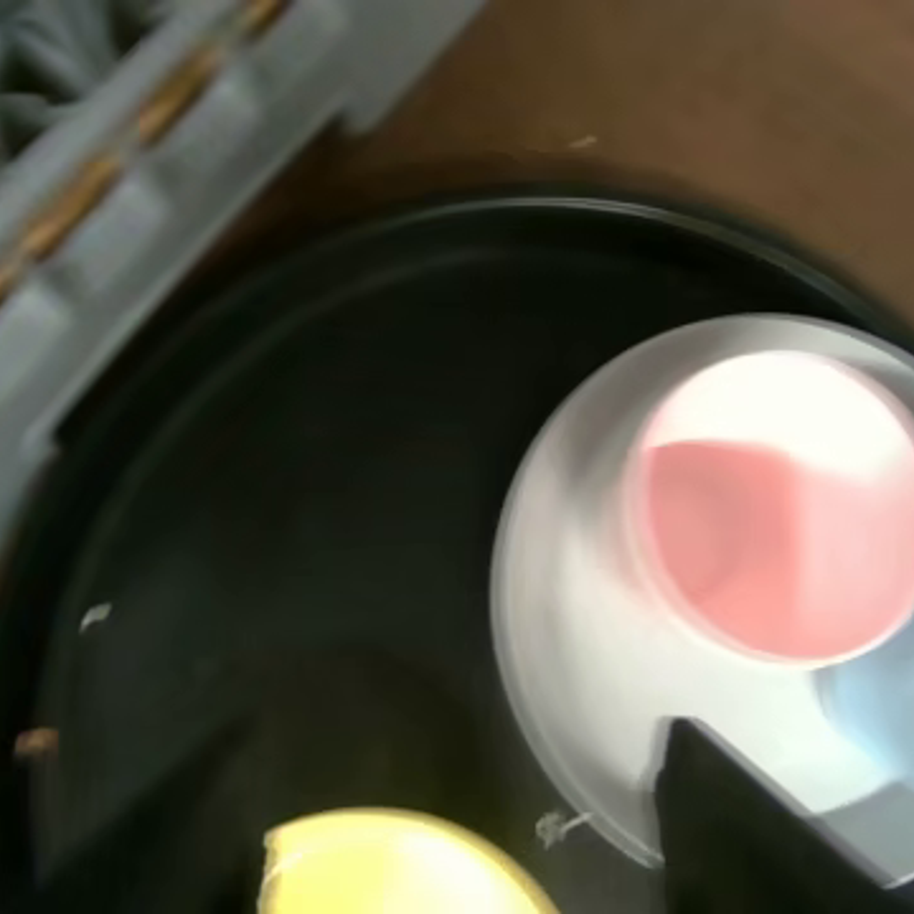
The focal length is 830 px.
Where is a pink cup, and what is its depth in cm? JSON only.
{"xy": [788, 410], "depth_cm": 21.4}
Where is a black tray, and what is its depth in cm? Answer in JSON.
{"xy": [270, 498], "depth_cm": 27.6}
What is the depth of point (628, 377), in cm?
28.1
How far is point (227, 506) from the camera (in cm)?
27.4
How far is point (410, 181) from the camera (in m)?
0.306
